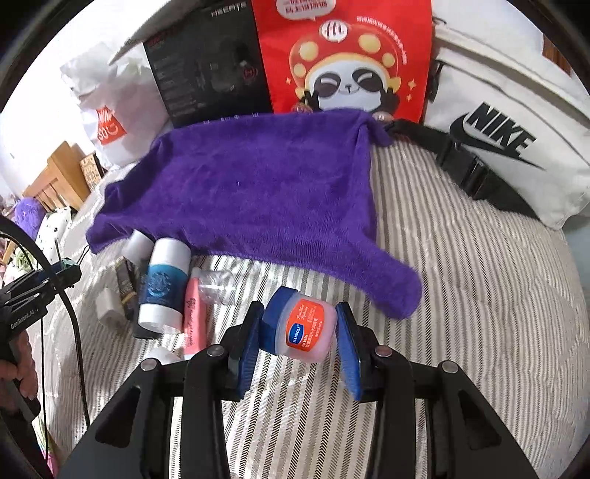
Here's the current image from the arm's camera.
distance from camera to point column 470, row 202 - 201 mm.
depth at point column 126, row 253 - 181 mm.
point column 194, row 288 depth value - 167 mm.
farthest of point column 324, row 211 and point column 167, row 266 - Point column 324, row 211.
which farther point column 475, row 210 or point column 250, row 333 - Point column 475, row 210.
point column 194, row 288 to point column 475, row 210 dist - 292 mm.
